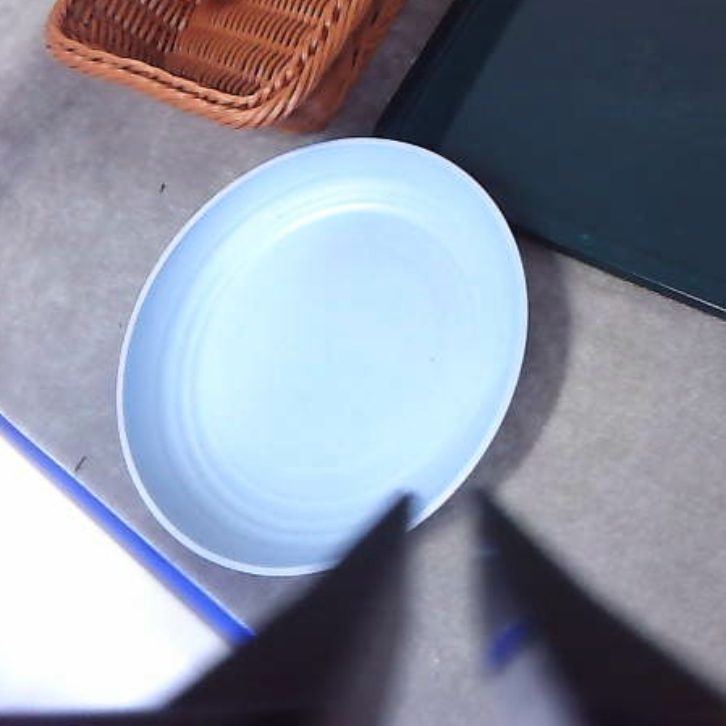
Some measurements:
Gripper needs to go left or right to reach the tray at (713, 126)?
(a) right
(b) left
a
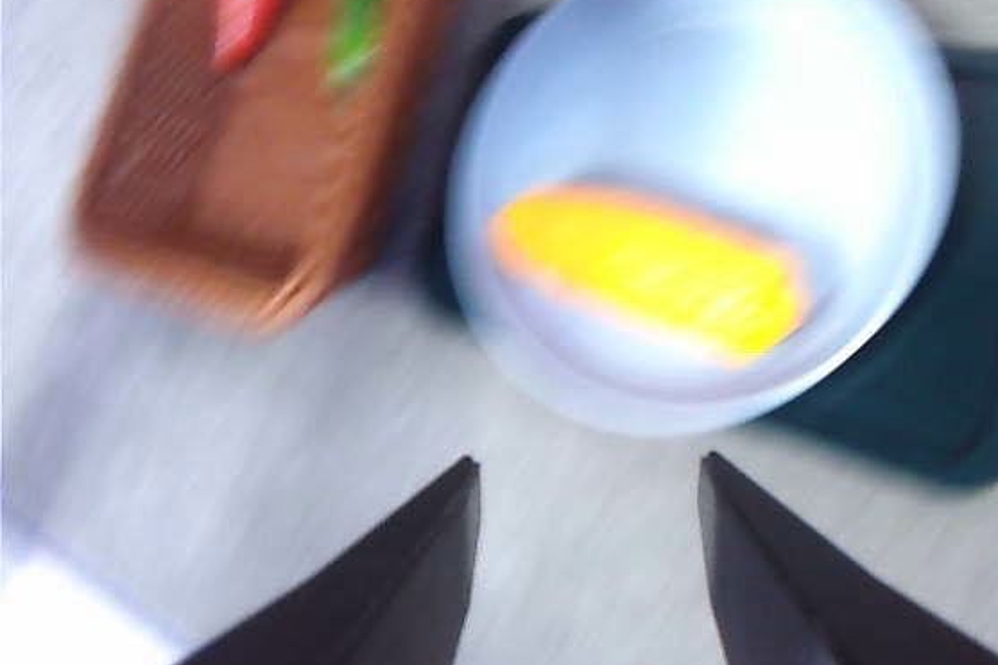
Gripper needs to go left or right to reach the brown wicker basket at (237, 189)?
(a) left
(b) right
a
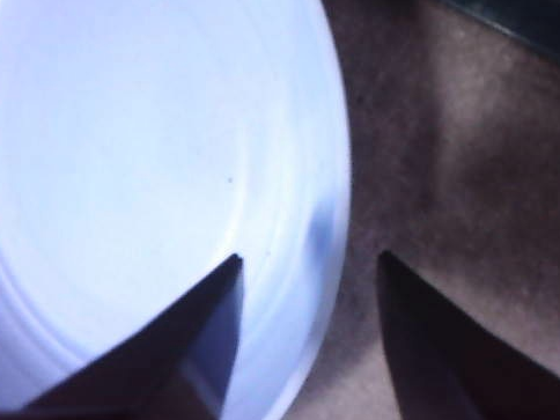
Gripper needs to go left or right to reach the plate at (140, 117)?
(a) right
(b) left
b
